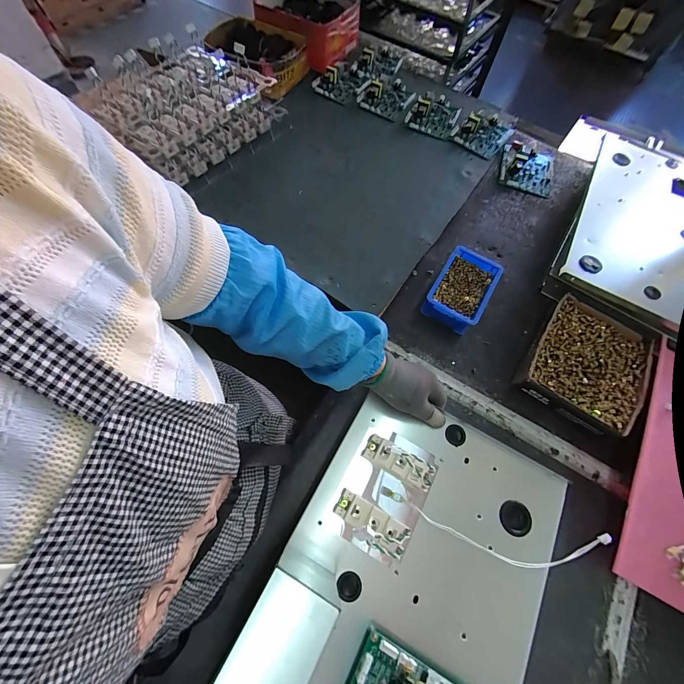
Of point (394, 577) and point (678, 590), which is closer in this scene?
point (394, 577)

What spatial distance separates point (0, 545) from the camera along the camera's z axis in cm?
13.0

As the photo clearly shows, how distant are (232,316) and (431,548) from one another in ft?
1.243

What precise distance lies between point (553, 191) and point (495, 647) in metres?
0.920

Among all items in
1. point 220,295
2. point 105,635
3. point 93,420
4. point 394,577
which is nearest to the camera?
point 93,420

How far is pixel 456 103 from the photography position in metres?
0.883

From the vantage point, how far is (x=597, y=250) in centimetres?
61.3

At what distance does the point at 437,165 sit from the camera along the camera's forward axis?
0.781 metres

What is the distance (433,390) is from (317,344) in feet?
0.624

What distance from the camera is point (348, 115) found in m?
0.856

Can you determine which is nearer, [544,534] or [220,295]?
[220,295]

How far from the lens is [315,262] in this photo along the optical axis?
2.171ft

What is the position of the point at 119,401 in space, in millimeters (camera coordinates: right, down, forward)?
(-111, 30, 155)

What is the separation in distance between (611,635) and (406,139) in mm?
1035

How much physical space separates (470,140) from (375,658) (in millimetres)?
1030

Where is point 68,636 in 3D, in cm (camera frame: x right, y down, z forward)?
(-13.3, 14.3, 15.1)

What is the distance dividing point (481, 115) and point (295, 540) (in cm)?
102.7

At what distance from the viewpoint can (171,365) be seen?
195 millimetres

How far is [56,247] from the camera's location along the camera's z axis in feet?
0.470

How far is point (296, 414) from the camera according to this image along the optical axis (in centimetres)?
55.7

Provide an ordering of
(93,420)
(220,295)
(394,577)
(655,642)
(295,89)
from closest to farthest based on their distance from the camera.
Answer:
(93,420)
(220,295)
(394,577)
(655,642)
(295,89)

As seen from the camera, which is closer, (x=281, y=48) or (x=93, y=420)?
(x=93, y=420)

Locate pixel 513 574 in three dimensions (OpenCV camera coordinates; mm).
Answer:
(219, 297, 395)
